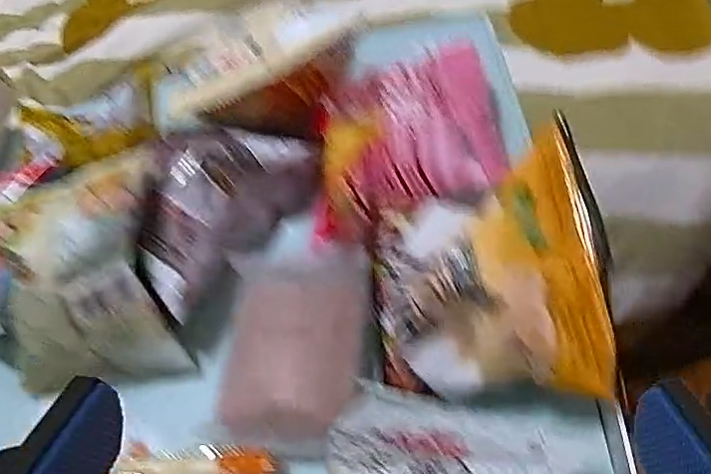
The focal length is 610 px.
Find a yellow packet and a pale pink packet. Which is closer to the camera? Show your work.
Yellow packet: at (509, 298), depth ≈ 21.5 cm
Pale pink packet: at (292, 370), depth ≈ 26.2 cm
Depths: 21.5 < 26.2
Closer: yellow packet
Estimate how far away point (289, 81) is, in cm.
32.0
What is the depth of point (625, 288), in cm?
64.0
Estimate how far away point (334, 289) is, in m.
0.285
